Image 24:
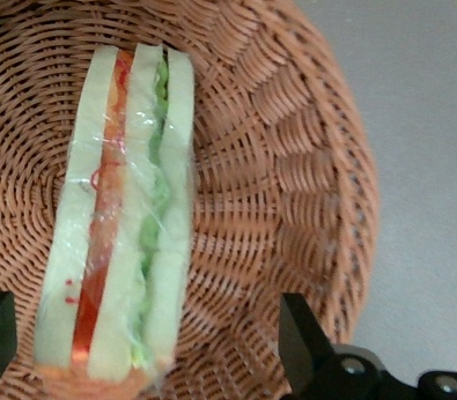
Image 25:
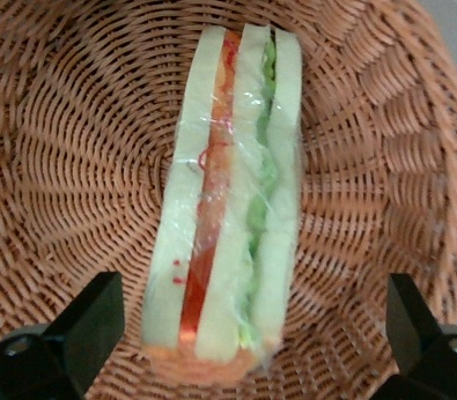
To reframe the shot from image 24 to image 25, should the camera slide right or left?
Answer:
left
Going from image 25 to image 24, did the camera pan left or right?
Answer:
right
